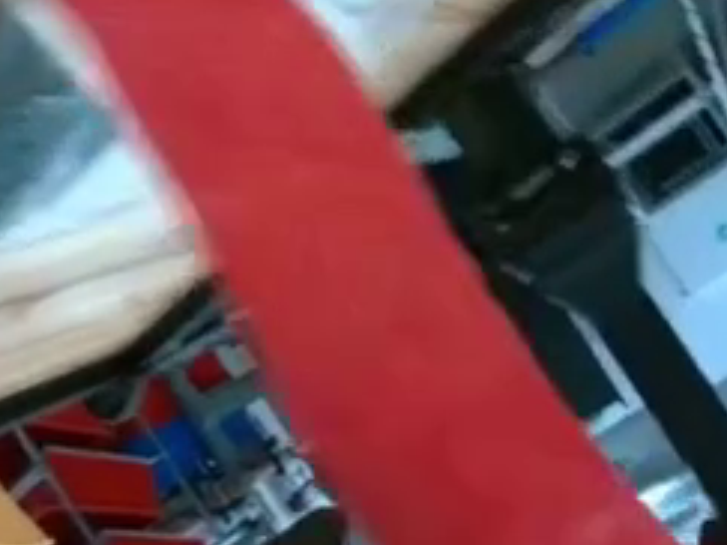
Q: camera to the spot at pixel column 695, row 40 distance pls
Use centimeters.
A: 452.6 centimeters
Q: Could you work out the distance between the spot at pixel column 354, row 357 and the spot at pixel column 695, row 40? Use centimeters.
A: 479.4 centimeters
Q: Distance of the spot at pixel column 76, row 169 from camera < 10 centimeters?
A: nope
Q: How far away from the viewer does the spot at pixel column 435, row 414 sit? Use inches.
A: 4.7 inches
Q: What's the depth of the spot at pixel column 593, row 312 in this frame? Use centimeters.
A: 58.6 centimeters
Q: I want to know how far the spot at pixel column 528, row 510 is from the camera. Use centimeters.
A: 11.6 centimeters
